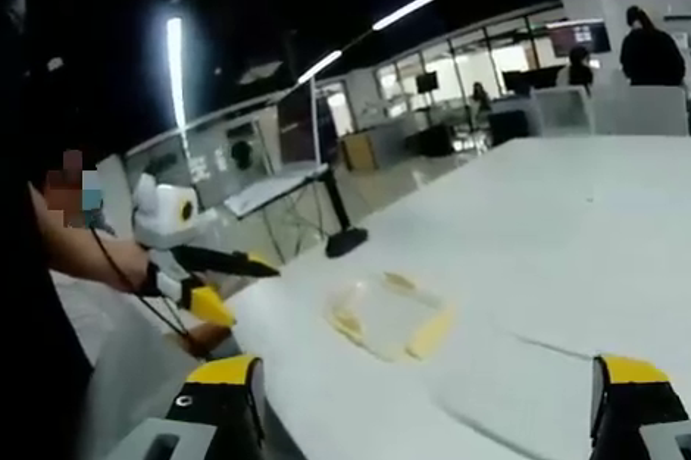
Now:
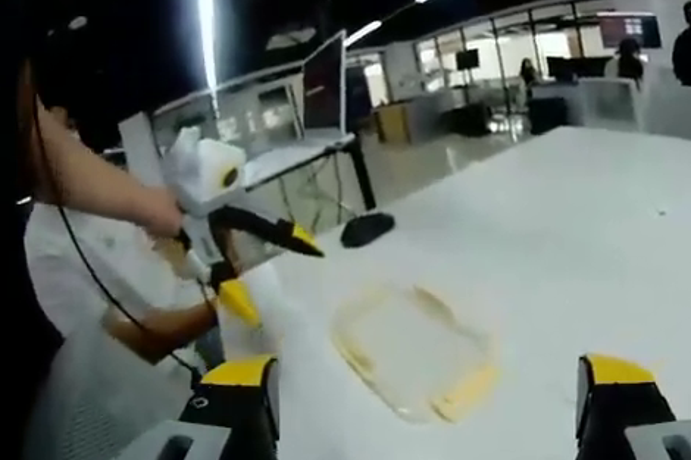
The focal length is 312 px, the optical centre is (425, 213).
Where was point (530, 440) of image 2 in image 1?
[478, 362]
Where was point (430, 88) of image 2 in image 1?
[392, 114]
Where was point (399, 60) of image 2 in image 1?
[361, 88]
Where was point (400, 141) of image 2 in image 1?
[367, 167]
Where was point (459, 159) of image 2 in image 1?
[425, 177]
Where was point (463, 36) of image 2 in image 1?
[422, 58]
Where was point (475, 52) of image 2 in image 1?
[434, 74]
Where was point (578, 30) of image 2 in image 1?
[533, 42]
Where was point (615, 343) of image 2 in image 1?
[542, 294]
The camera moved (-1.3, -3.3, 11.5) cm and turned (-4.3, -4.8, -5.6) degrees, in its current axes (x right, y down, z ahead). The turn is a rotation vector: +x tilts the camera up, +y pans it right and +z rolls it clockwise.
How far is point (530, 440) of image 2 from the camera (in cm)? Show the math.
Match in image 1: (478, 362)
Lens distortion: too large to triangulate
Depth ≈ 17.4 cm
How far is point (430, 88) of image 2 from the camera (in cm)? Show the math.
Match in image 1: (392, 114)
Lens distortion: too large to triangulate
Depth ≈ 520.1 cm
